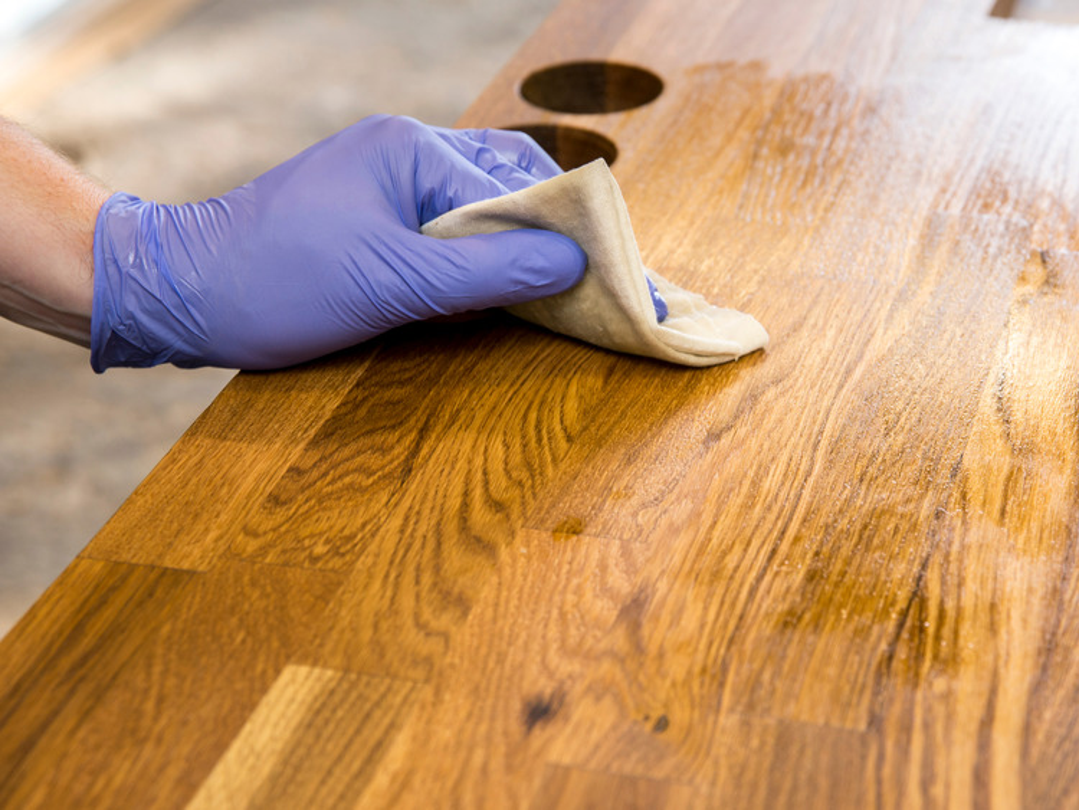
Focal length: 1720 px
The true length of the drilled round hole at pixel x=592, y=87, not its pixel size, is 3.0 inches.
A string stretched from the purple latex glove at pixel x=320, y=251 to the beige polishing cloth at pixel x=606, y=275 would measure 4.6 inches.
In this image, the depth of the purple latex glove at pixel x=320, y=251 is roughly 27.0 inches.
From where the picture was taken, the beige polishing cloth at pixel x=606, y=275 is about 26.4 inches away.
